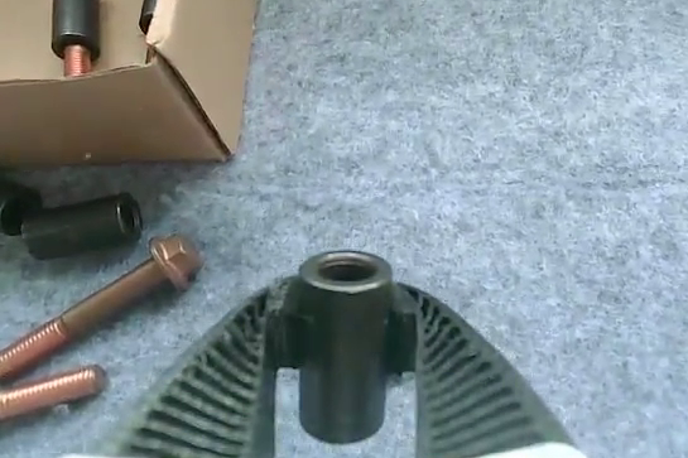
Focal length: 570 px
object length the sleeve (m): 0.04
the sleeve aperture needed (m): 0.02
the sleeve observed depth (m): 0.11
